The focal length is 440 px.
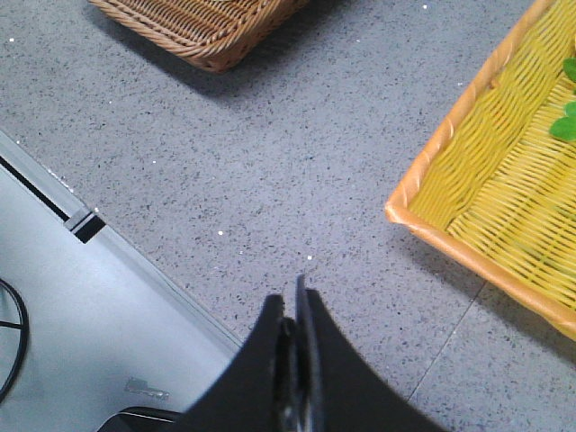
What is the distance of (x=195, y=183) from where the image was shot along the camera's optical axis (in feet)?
1.223

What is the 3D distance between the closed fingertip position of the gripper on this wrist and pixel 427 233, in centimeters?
16.3

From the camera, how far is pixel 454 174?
311 millimetres

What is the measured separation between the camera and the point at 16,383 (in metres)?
1.126

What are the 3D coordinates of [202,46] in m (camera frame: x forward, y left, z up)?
(0.358, 0.066, 0.128)

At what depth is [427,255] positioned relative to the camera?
0.327 metres

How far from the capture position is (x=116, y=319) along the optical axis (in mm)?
1070

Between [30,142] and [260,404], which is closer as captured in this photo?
[260,404]

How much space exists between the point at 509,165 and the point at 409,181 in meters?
0.123

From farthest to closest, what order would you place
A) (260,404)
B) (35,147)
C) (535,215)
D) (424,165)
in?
(35,147) → (535,215) → (424,165) → (260,404)

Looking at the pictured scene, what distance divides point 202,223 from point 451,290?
0.192 meters

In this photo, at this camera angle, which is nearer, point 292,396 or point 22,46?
point 292,396

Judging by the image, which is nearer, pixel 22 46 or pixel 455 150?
pixel 455 150

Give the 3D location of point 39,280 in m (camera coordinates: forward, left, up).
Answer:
(1.216, 0.669, -0.203)

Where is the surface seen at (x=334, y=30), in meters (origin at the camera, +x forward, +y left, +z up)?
(0.450, -0.050, 0.177)

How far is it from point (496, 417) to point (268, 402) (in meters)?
0.264

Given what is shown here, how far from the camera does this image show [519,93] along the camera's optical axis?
355mm

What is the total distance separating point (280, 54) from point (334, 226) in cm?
19.5

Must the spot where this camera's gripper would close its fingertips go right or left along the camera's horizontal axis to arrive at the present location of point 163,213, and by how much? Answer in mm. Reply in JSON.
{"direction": "left", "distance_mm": 102}

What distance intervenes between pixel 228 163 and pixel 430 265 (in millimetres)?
183

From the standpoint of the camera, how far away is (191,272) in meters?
0.334

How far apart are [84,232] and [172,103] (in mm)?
143

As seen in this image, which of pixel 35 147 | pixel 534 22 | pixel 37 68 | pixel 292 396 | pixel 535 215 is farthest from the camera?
pixel 37 68

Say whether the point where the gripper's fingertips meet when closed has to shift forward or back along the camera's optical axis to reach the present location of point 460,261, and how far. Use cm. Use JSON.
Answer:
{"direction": "forward", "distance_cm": 13.6}

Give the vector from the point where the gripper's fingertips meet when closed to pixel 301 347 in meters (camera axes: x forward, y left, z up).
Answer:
(-0.024, -0.001, 0.002)

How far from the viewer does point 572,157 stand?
0.352 metres

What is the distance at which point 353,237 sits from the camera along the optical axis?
33.8cm
